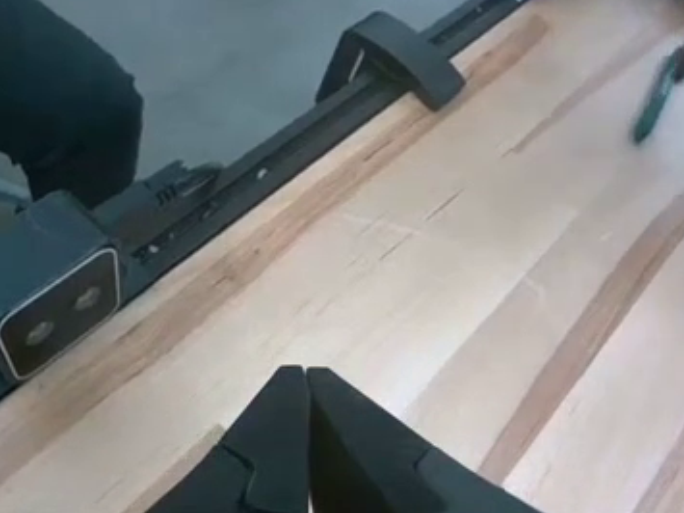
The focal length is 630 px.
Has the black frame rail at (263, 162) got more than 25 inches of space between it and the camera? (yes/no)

no

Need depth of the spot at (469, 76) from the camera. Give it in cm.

34 centimetres, roughly.

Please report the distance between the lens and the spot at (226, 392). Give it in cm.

Its depth is about 22 centimetres.

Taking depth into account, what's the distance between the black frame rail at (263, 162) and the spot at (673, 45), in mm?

About 276 millimetres, straight-line.

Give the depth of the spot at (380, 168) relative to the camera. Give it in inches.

That's 11 inches.

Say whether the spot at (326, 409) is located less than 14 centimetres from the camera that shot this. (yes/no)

yes

